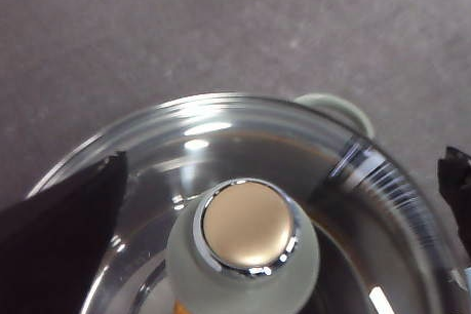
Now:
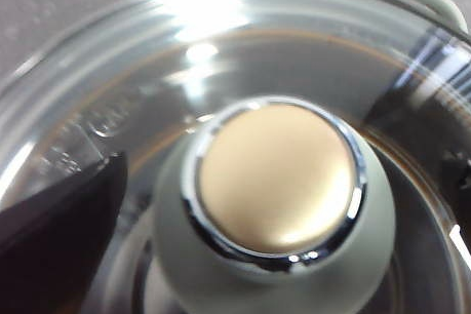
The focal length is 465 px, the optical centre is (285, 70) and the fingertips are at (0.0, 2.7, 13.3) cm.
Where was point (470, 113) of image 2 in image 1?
[383, 202]
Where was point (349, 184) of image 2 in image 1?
[290, 231]
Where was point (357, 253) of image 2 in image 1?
[293, 276]
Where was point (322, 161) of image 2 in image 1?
[274, 217]
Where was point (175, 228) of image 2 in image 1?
[180, 259]
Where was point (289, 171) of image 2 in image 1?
[256, 221]
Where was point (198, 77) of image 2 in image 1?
[185, 165]
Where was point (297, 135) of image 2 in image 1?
[261, 201]
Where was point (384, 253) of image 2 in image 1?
[310, 280]
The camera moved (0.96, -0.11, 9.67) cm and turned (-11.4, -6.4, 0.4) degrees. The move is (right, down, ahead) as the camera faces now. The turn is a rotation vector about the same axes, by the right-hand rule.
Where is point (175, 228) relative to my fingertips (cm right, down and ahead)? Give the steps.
Same point in image 1: (180, 259)
Lens distortion: small
Corrected for the turn = (180, 259) rotated by (11.4, 6.4, -0.4) degrees = (239, 156)
Disparity in y = 156 - 228 = -72 px
Pixels from centre = 156 - 70 = 86 px
Depth = (focal length * move down - pixels from centre * move ahead) / disparity = (465 * (-0.11) - 86 * 9.67) / (-72) = (-51.15 - 831.62) / (-72) = -882.77 / (-72) = 12.3 cm
Right of the camera = (x - centre x) * depth / focal length = (175 - 285) * 12.3 / 465 = -2.9 cm
Down from the camera = (y - centre y) * depth / focal length = (228 - 70) * 12.3 / 465 = 4.2 cm
From the fingertips = (right, down, depth) - fingertips = (-2.9, 4.2, 12.3) - (0.0, 2.7, 13.3) = (-2.9, 1.5, -1.0) cm
Between the fingers? maybe
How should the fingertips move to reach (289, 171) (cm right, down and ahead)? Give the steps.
Same point in image 1: (256, 221)
Lens distortion: small
Corrected for the turn = (256, 221) rotated by (11.4, 6.4, -0.4) degrees = (309, 124)
Disparity in y = 124 - 171 = -47 px
Pixels from centre = 124 - 70 = 54 px
Depth = (focal length * move down - pixels from centre * move ahead) / disparity = (465 * (-0.11) - 54 * 9.67) / (-47) = (-51.15 - 522.18) / (-47) = -573.33 / (-47) = 12.2 cm
Right of the camera = (x - centre x) * depth / focal length = (289 - 285) * 12.2 / 465 = 0.1 cm
Down from the camera = (y - centre y) * depth / focal length = (171 - 70) * 12.2 / 465 = 2.6 cm
From the fingertips = (right, down, depth) - fingertips = (0.1, 2.6, 12.2) - (0.0, 2.7, 13.3) = (0.1, -0.1, -1.1) cm
Between the fingers? yes
